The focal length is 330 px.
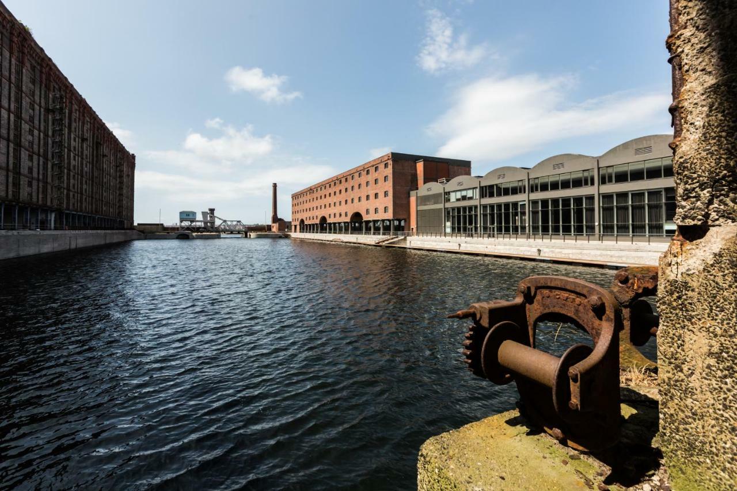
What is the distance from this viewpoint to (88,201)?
2758 inches

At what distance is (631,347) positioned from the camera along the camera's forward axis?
23.5 feet

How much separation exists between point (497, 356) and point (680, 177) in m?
2.25

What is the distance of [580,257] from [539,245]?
5392 mm

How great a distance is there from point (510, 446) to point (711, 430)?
5.25 ft

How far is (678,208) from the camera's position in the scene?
2578mm

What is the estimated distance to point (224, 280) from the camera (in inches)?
1009

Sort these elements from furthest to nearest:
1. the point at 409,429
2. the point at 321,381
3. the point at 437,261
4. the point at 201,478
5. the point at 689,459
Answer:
the point at 437,261
the point at 321,381
the point at 409,429
the point at 201,478
the point at 689,459

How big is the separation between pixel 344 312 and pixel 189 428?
8.92 metres

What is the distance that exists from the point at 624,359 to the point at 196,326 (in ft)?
46.0

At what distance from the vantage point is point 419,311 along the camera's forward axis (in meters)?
14.9

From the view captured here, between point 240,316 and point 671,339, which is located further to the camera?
point 240,316

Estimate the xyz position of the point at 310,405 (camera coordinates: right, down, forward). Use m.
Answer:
(-1.30, 3.59, 7.32)

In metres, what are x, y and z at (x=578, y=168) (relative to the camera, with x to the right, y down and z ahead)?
(23.90, -8.70, 37.06)

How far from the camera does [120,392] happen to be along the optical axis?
7.91 metres

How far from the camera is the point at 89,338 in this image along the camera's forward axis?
37.8 feet

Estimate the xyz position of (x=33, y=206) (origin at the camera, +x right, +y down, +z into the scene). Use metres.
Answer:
(-48.79, -5.62, 47.56)

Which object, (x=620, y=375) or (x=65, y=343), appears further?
(x=65, y=343)

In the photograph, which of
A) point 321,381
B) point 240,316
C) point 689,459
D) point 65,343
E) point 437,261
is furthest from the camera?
point 437,261

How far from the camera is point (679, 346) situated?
7.98 feet

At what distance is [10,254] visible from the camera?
35531 mm

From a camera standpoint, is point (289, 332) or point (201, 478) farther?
point (289, 332)

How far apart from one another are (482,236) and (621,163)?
18.2m
